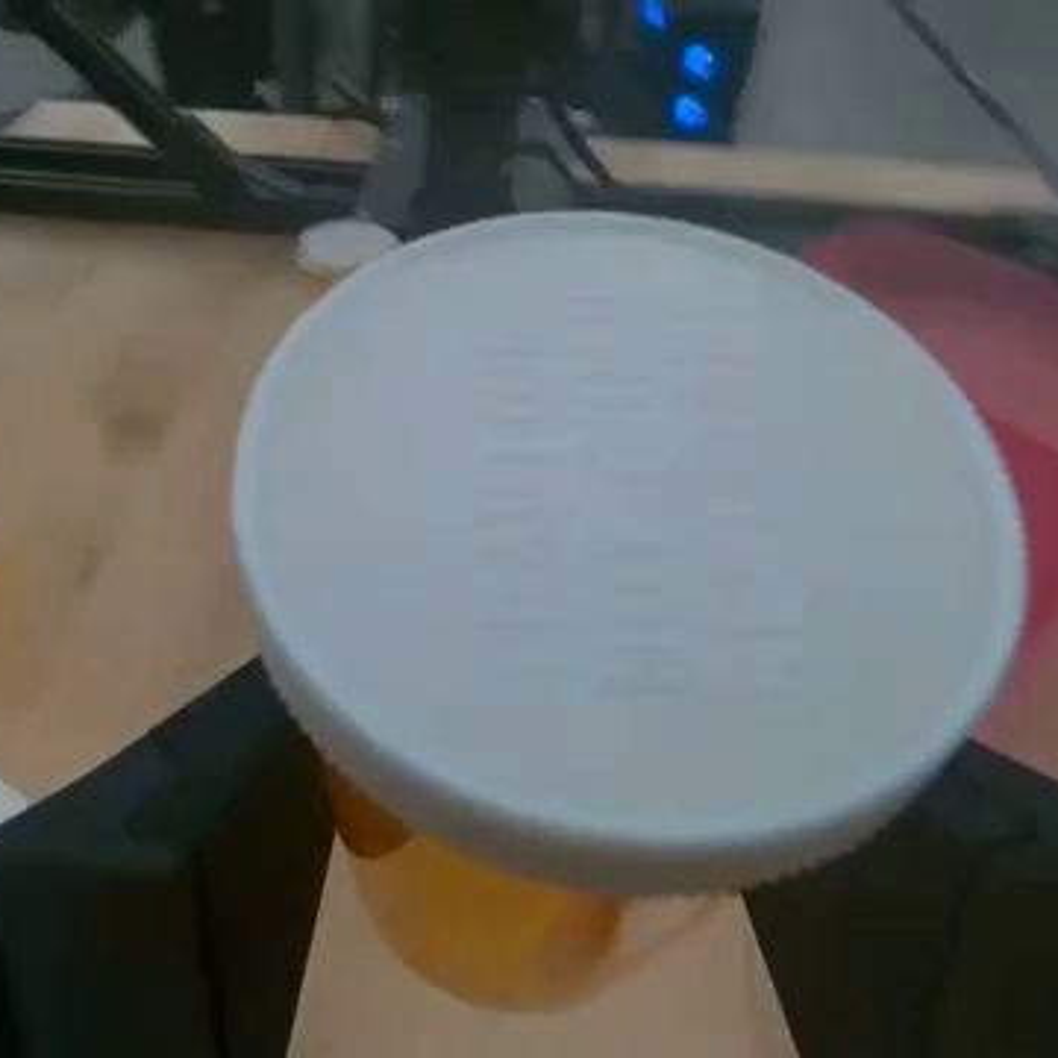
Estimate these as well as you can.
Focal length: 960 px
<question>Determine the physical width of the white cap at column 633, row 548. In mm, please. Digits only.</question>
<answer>45</answer>
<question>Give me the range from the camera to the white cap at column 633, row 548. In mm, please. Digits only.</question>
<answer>53</answer>
